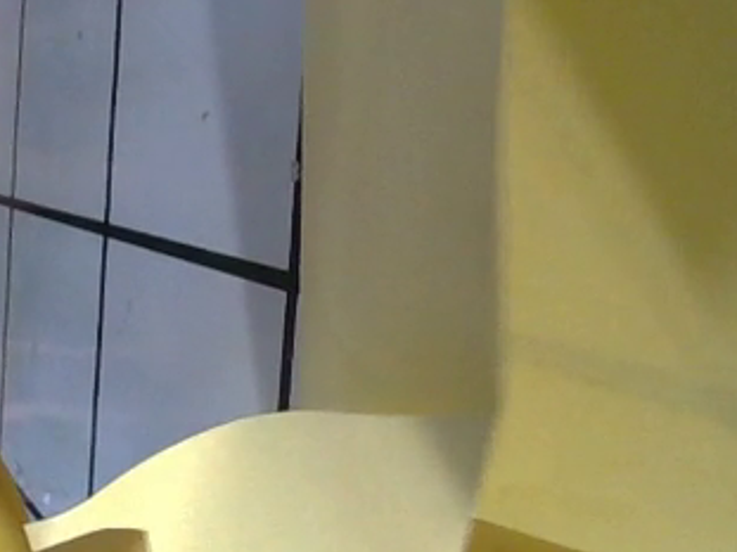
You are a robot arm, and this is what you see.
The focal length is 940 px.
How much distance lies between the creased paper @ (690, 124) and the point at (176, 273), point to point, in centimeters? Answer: About 13.7 centimeters, straight-line.
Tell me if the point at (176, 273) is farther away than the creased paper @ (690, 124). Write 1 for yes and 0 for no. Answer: 1
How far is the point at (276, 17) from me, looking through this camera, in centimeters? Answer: 17.9 centimeters from the camera.
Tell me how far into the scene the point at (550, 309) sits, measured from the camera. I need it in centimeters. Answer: 12.4 centimeters.
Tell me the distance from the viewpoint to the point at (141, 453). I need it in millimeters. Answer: About 233 millimeters.
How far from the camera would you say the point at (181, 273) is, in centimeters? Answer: Approximately 21.4 centimeters.
